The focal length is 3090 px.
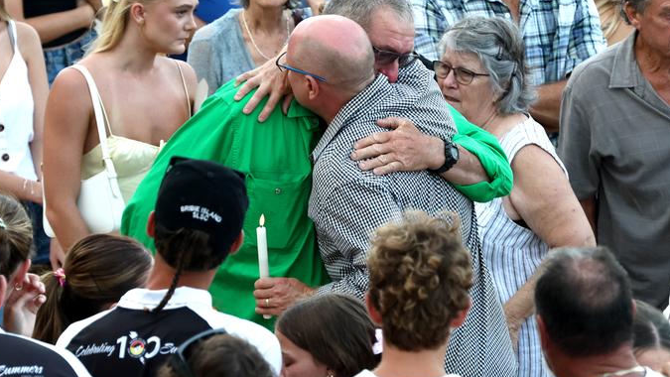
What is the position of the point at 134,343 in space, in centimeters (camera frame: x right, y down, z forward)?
(-46, 36, 716)

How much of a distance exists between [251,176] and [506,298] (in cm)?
131

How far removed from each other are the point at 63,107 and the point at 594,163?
6.42ft

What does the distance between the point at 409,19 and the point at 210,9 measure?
478 cm

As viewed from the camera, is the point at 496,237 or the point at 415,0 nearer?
the point at 496,237

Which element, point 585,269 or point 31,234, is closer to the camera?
point 585,269

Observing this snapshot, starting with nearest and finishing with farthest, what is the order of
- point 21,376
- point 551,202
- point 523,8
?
1. point 21,376
2. point 551,202
3. point 523,8

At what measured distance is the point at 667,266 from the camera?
10929 mm

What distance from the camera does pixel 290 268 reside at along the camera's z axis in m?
9.10

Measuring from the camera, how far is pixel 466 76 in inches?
396

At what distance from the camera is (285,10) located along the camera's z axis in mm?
11742

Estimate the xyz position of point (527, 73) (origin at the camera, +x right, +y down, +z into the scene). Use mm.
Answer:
(642, -383, 10325)

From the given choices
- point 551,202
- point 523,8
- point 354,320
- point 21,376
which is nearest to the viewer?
point 21,376

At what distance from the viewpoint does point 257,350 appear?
6.17 metres

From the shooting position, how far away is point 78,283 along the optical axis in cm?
822

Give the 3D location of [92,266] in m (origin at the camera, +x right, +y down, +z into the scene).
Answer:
(-0.64, 0.21, 8.20)

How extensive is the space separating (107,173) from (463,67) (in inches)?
52.4

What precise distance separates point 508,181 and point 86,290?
1527 millimetres

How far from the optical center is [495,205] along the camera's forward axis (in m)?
10.0

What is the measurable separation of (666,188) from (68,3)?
3.98 meters

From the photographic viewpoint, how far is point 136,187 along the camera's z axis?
34.8 feet

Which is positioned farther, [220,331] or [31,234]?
[31,234]

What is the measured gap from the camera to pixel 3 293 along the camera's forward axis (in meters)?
7.14
